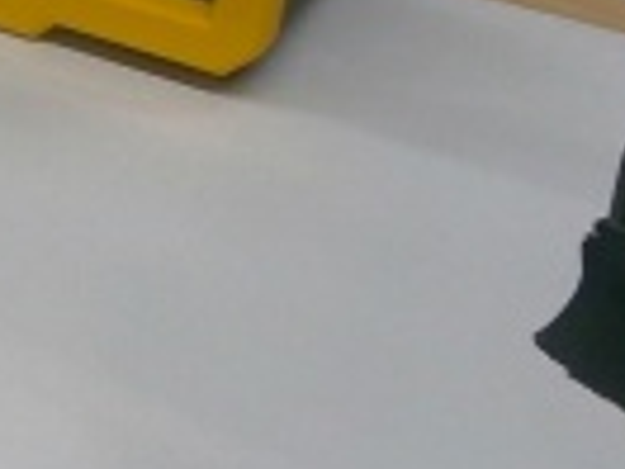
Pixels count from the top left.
### Does the spot at pixel x=504, y=338 appear deeper in the image than the spot at pixel x=149, y=16? Write 1 for yes and 0 for no.
0

### Order the spot at pixel x=475, y=286 and the spot at pixel x=404, y=97 by distance to the camera: which is closest? Reply in plain English.
The spot at pixel x=475, y=286.

### Estimate how far the spot at pixel x=404, y=97 lies from the spot at pixel x=475, y=286 in the physical scene. Reply in plain English.
approx 9.3 cm

### What's the as-the-crow-flies distance from the spot at pixel x=452, y=163 to the spot at pixel x=504, y=338? Reply in plain English.
Estimated: 7.3 cm.

